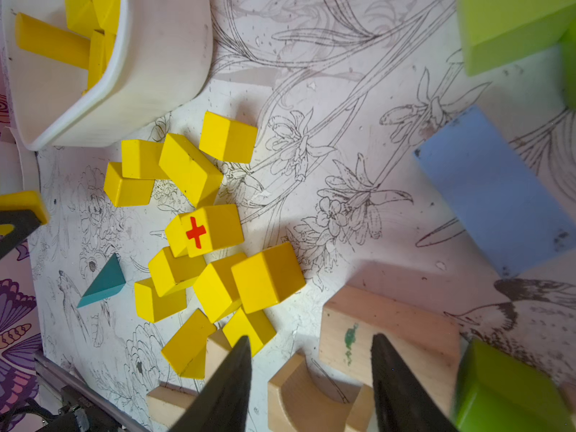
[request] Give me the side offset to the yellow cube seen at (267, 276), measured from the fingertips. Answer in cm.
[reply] left: 2.5 cm
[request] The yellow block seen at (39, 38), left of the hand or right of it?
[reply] left
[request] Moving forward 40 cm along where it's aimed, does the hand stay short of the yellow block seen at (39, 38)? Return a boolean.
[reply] false
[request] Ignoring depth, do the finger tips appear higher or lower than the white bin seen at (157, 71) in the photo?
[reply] lower
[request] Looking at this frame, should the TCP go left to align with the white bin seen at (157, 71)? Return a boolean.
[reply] true
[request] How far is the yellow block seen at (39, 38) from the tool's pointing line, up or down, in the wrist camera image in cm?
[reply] up: 12.3 cm
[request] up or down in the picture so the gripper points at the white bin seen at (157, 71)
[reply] up
